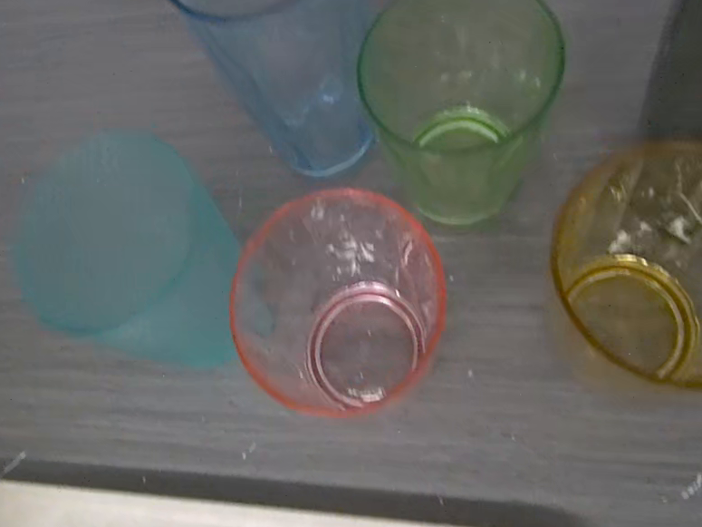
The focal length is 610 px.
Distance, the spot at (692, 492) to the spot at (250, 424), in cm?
20.6 cm
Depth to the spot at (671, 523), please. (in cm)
26.3 cm
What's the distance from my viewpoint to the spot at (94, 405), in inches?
13.3 in
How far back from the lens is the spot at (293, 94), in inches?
10.5 in
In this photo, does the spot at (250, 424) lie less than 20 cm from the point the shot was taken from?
no
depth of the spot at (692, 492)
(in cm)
26.6 cm
